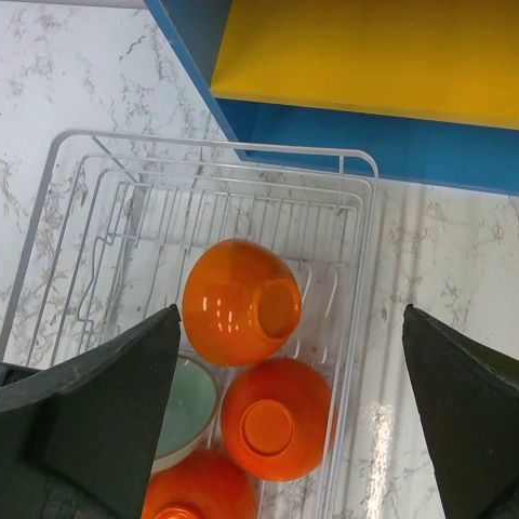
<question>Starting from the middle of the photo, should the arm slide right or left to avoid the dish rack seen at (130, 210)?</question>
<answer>right</answer>
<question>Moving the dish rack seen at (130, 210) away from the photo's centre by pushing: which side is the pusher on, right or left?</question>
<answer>right</answer>
